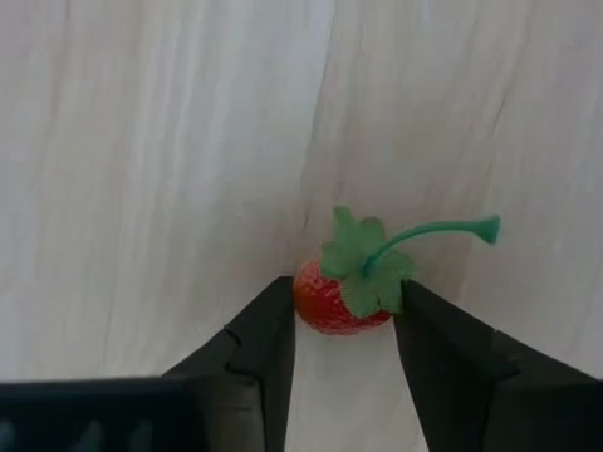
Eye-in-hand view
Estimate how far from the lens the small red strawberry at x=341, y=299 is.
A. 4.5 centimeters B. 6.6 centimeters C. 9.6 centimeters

C.

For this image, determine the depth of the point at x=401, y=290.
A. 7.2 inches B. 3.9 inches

B.

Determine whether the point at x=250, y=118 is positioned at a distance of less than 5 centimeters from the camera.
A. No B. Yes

A.

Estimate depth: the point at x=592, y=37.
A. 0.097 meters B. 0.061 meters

A.

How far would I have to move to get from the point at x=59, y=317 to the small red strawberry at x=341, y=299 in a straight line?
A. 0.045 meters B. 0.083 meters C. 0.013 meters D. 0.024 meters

B.

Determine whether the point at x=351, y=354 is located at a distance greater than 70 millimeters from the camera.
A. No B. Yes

B.

